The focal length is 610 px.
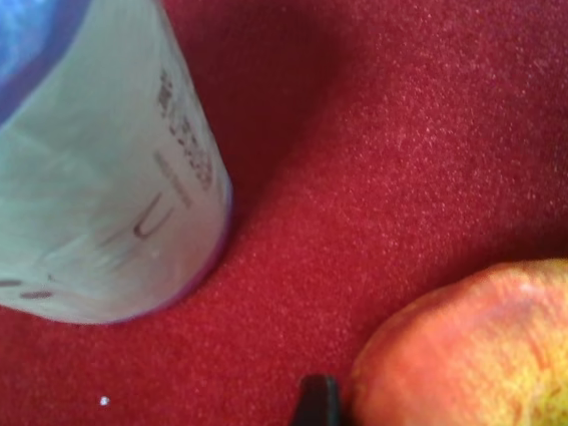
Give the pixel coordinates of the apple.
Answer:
(488,370)

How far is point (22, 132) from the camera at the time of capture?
0.071 meters

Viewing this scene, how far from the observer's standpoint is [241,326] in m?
0.153

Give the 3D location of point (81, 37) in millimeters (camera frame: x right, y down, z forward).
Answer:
(-24, -20, 72)

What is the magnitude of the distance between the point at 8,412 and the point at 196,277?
0.056m

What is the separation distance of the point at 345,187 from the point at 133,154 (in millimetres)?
81

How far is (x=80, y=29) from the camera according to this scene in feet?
0.235

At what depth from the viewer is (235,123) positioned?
0.564 ft

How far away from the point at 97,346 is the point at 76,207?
75 mm

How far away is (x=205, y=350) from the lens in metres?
0.152

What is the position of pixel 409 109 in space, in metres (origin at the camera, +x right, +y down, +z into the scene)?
(0.035, -0.029, 0.170)

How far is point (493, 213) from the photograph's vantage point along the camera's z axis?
6.29 inches

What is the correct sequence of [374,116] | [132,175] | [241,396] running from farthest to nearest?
[374,116] > [241,396] > [132,175]

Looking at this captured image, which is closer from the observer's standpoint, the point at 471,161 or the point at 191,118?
the point at 191,118

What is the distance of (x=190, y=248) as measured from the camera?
135 mm

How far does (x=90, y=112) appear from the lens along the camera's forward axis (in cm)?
7.9

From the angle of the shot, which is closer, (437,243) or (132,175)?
(132,175)
